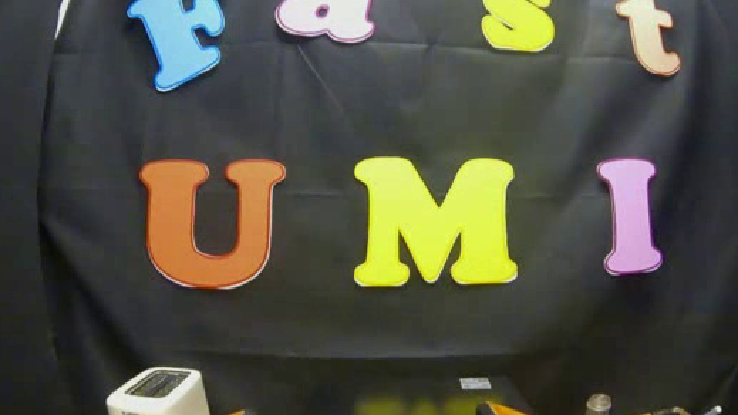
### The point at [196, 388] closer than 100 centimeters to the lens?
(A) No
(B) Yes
(B)

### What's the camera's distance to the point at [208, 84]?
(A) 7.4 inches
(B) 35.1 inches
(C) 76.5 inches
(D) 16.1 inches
(B)

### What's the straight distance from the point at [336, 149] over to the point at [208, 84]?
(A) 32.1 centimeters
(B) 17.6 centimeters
(A)

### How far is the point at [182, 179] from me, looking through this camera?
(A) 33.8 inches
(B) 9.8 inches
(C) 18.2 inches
(A)

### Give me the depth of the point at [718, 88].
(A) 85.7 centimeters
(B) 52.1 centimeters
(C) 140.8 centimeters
(A)

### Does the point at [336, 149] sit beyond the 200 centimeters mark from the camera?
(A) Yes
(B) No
(B)

